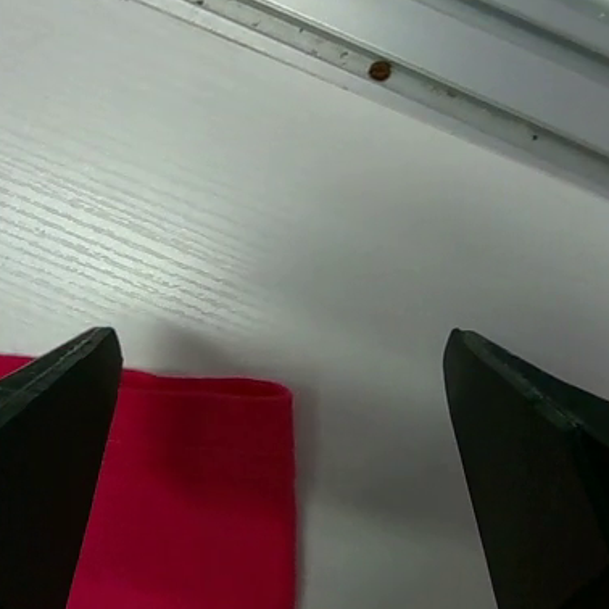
Prompt: Is the cloth at (190,537) left or right of the gripper, and by how much? Tell me briefly.
Response: I'd say 2.3 centimeters left.

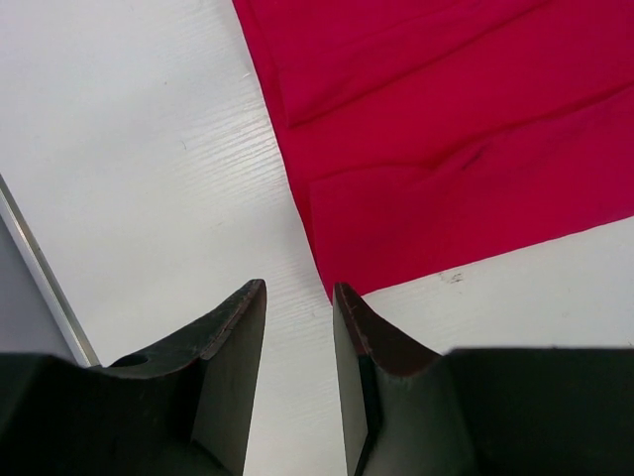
Prompt: Is the cloth at (454,133) left or right of the gripper, and by how much? Tell me briefly.
Response: I'd say 10.0 centimeters right.

